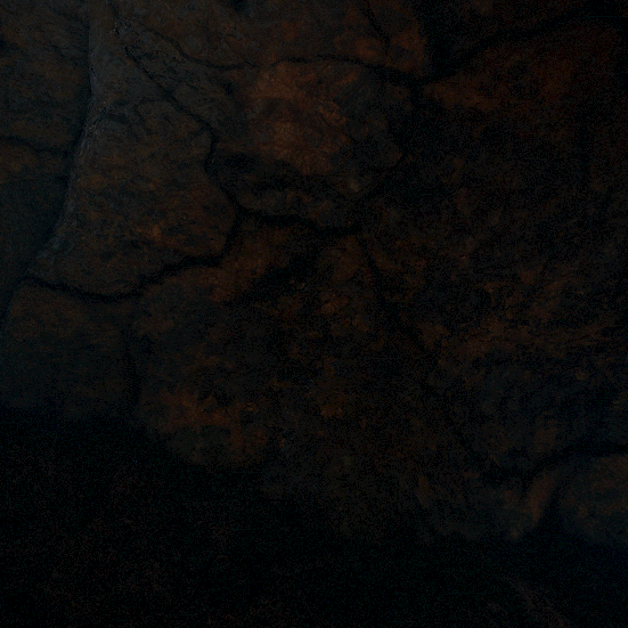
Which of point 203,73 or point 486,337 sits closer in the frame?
point 203,73

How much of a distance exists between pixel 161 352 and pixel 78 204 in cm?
168

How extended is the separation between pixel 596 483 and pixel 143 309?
532cm

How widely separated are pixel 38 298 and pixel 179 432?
1.79 metres

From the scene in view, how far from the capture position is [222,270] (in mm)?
3582

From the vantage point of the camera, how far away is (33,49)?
349 centimetres

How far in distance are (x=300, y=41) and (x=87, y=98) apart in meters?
2.20

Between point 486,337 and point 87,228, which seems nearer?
point 87,228

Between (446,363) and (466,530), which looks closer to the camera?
(466,530)

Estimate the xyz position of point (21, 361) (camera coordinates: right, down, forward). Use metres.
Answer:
(-2.50, 0.41, 3.05)

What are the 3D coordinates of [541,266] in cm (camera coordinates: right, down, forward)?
(234, -49, 382)

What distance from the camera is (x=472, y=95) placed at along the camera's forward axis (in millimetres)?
3300

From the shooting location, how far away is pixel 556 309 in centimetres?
390

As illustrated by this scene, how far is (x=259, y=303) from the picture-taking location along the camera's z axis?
3708 millimetres

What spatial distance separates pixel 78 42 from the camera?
3.52 m

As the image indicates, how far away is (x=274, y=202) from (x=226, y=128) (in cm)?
81

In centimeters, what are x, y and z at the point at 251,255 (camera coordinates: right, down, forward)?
(-62, -57, 362)

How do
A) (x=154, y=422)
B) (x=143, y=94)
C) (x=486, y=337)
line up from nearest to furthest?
(x=154, y=422) < (x=143, y=94) < (x=486, y=337)

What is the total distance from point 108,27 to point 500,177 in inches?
153

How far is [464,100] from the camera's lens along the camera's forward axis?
3.35 meters

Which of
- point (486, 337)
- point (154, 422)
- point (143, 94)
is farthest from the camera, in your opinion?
point (486, 337)

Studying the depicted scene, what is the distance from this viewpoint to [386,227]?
362 centimetres

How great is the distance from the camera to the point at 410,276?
376cm
